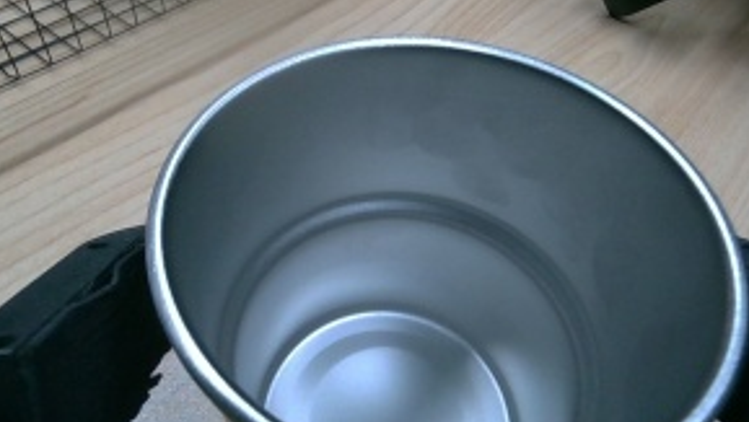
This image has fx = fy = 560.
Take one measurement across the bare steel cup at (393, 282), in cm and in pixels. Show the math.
True span: about 6.8 cm
Edges: (151, 282), (745, 282)
Span in the image = 745 - 151 = 594 px
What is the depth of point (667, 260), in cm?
7.9
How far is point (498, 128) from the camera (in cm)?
9.8
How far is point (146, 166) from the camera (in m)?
0.191
